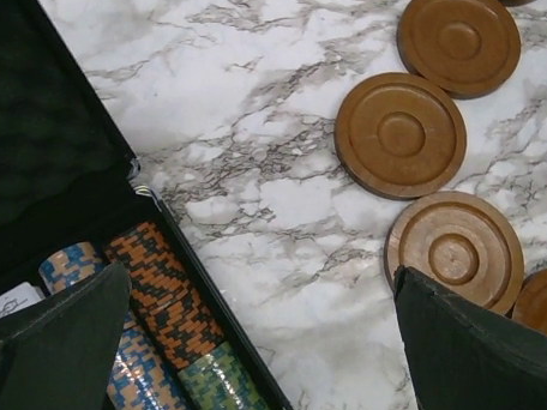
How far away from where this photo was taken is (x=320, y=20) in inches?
16.50

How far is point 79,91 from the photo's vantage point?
0.861ft

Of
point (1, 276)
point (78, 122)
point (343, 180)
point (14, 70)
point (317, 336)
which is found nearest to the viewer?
point (14, 70)

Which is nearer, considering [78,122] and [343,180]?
[78,122]

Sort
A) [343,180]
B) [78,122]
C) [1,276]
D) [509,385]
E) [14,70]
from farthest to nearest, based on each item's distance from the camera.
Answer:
1. [343,180]
2. [1,276]
3. [78,122]
4. [14,70]
5. [509,385]

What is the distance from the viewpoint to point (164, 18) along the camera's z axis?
1.346 feet

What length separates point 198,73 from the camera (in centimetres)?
39.9

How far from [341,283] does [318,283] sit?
1.8cm

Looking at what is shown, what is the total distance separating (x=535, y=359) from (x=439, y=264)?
0.301m

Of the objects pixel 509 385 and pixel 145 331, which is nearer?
pixel 509 385

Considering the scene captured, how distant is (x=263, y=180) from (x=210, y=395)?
16.7 cm

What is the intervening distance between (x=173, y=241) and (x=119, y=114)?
0.417 ft

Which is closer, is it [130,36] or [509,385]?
[509,385]

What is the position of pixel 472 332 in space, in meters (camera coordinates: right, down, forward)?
(0.039, 0.025, 0.091)

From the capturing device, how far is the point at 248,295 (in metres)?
0.354

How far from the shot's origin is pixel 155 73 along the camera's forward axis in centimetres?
39.6

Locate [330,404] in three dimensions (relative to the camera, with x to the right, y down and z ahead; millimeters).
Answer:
(42, 146, 337)

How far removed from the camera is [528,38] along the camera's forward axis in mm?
428

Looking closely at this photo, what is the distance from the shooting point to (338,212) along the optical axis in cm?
37.5

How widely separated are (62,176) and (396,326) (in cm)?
26.2

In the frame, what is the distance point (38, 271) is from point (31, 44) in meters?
0.152

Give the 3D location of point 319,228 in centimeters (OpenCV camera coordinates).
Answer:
(3.6, 1.9, 37.1)

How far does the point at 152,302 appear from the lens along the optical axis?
305mm
